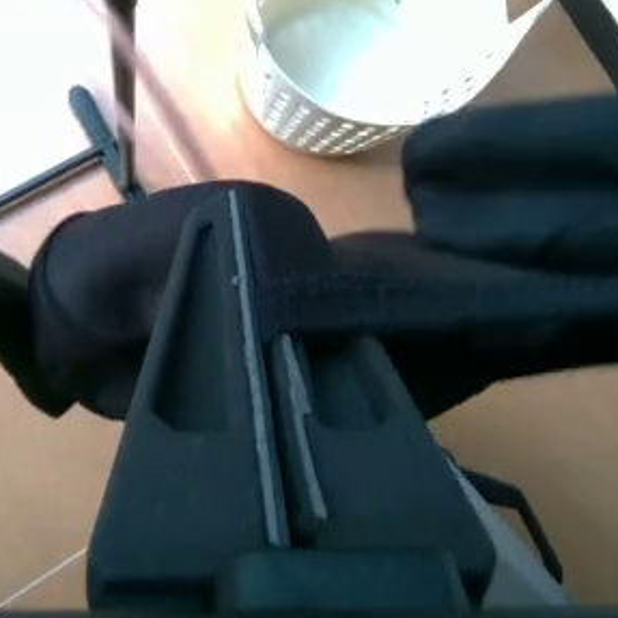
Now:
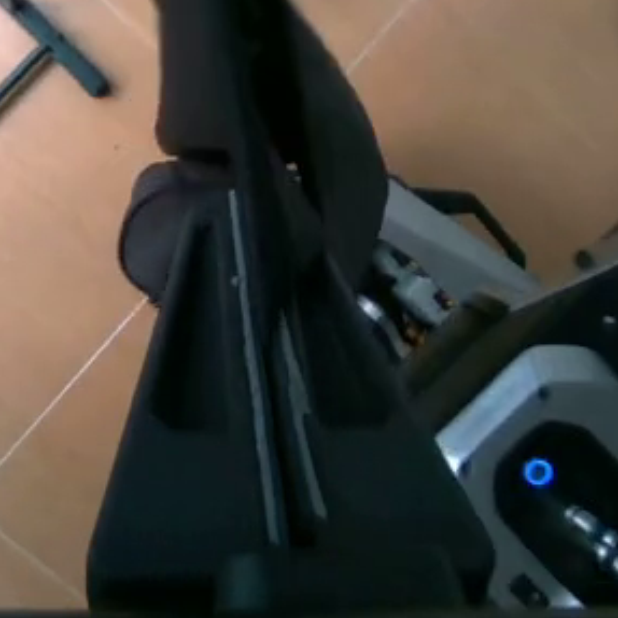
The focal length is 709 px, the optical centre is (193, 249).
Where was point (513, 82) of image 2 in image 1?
[569, 383]
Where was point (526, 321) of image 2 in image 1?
out of view
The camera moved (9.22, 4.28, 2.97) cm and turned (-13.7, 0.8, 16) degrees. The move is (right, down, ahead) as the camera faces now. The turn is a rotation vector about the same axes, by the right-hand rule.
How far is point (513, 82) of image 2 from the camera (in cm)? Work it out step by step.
Match in image 1: (569, 383)
Lens distortion: small
Without the rotation = (569, 383) rotated by (13.7, -0.8, -16) degrees = (556, 107)
Shift in x = 556 - 513 = 43 px
Pixels from centre = 556 - 193 = 363 px
Depth = (focal length · move right - pixels from centre · move ahead) / shift = (709 · 9.22 - 363 · 2.97) / 43 = (6536.98 - 1078.11) / 43 = 5458.87 / 43 = 127.0 cm
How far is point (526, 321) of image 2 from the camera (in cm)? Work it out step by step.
Match in image 1: out of view, so can't triangulate
Depth by eye ≈ 43.3 cm
